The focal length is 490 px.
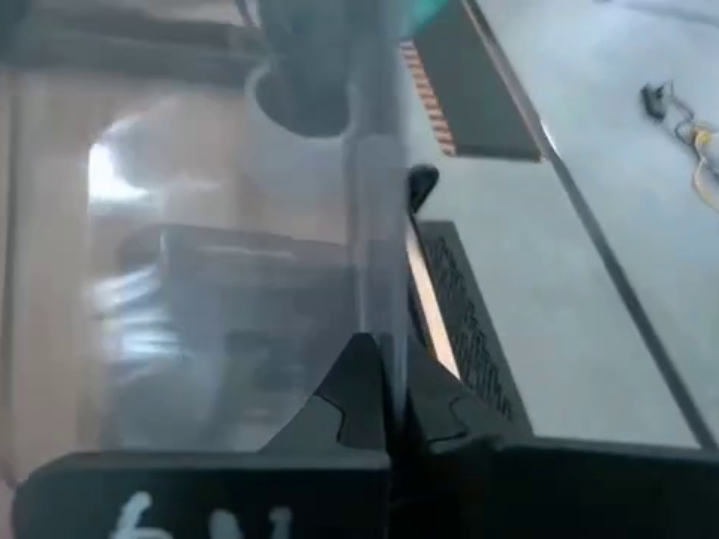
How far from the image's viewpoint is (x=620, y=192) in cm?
224.8

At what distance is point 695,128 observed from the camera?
278.7cm

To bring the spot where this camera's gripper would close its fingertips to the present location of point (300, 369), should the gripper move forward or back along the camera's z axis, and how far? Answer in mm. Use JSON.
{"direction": "forward", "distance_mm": 242}

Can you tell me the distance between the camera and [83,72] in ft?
1.417

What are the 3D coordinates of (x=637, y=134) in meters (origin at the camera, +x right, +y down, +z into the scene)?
(1.396, -0.685, 2.576)

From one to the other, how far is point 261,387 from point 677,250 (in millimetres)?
2293

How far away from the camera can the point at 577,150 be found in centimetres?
232.1

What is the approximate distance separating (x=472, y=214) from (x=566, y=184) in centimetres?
64.6

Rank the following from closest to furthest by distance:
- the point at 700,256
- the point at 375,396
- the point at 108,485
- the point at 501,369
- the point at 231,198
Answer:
the point at 108,485 < the point at 375,396 < the point at 231,198 < the point at 501,369 < the point at 700,256

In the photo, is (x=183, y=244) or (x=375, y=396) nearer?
(x=375, y=396)

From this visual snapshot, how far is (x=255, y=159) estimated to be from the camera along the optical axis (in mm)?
442

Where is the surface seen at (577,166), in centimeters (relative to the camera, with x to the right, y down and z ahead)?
(96.2, -45.6, 224.8)

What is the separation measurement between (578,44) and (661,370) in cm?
209.1

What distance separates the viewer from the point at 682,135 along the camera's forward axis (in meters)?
2.708

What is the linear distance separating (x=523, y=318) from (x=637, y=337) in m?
0.442

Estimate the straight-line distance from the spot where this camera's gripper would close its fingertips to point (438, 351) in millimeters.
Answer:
281

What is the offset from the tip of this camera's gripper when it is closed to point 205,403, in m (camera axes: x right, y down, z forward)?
(-0.104, 0.070, 0.207)

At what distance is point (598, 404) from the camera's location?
145.8cm

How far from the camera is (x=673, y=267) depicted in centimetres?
208.1

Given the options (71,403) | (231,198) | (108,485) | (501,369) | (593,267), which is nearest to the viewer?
(108,485)

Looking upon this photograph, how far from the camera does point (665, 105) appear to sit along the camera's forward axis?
2848 millimetres

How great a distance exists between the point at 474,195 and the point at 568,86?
1.252 meters

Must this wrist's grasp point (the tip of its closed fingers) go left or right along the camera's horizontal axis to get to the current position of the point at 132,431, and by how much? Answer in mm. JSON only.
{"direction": "left", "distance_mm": 143}

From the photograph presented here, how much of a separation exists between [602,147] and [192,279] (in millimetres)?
2480

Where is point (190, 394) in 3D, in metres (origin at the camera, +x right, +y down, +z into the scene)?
(-0.113, 0.084, 0.316)

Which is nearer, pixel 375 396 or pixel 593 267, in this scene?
pixel 375 396
